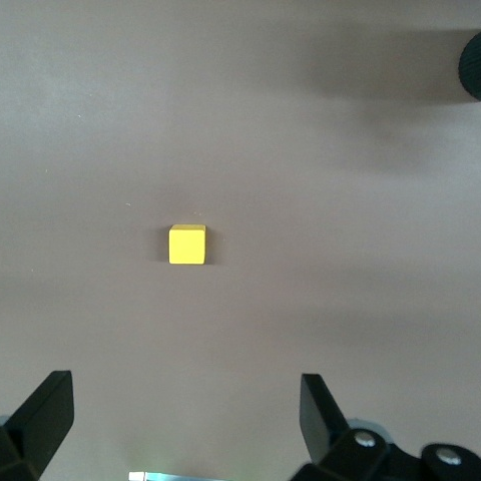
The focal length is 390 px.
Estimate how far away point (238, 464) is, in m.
0.680
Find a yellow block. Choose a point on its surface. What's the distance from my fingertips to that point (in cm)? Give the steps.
Where the fingertips would meet: at (190, 383), depth ≈ 16.4 cm
Yellow block: at (187, 237), depth ≈ 54.4 cm
Forward = object depth - fingertip depth = 54.4 - 16.4 = 38.0 cm
Right of the fingertips ≈ -2.8 cm
Down from the fingertips ≈ -6.5 cm
Total distance = √(forward² + right² + down²) = √(38.0² + (-2.8)² + (-6.5)²) = 38.7 cm
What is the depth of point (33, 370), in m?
0.648
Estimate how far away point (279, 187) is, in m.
0.578
